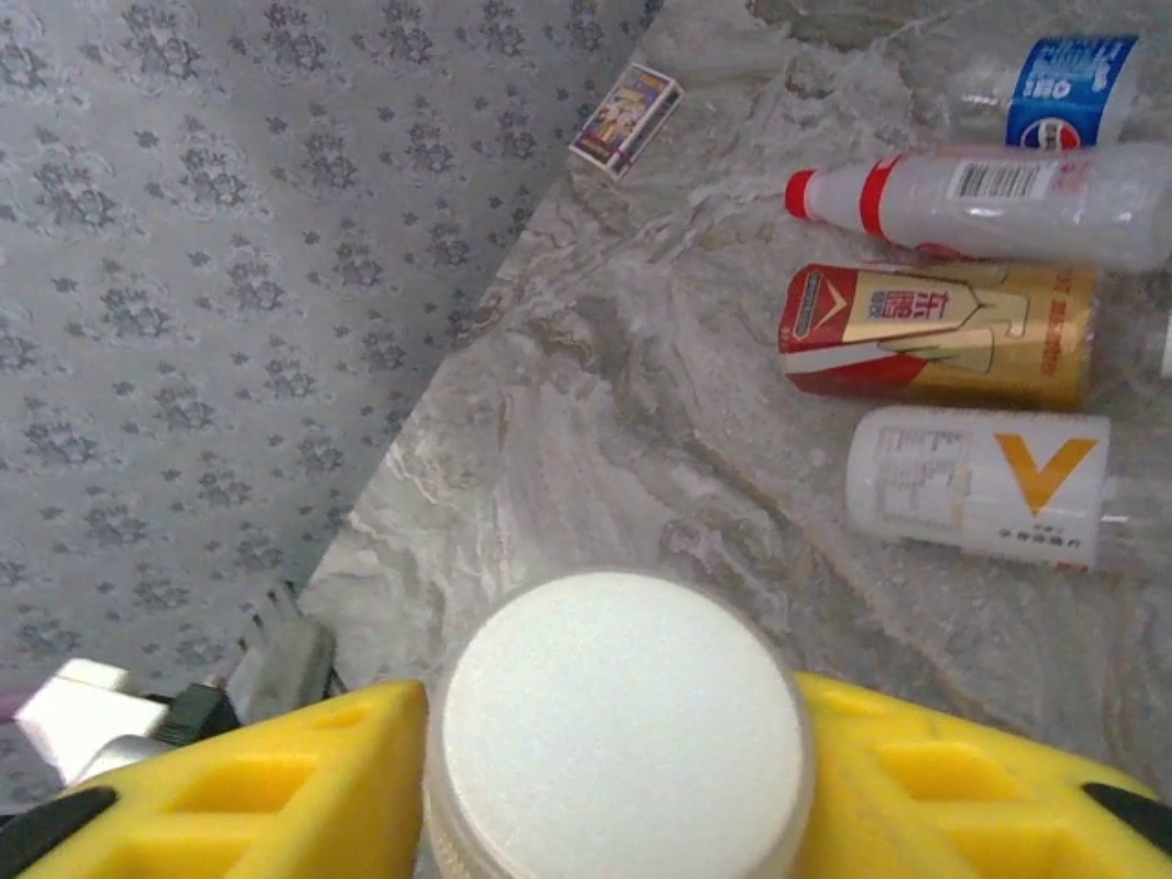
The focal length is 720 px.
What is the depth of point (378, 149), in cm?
58.2
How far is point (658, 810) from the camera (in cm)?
6.3
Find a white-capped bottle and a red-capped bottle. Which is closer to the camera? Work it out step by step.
White-capped bottle: pixel (623, 724), depth ≈ 7.0 cm
Red-capped bottle: pixel (998, 195), depth ≈ 34.4 cm
Depths: 7.0 < 34.4
Answer: white-capped bottle
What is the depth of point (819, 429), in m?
0.422
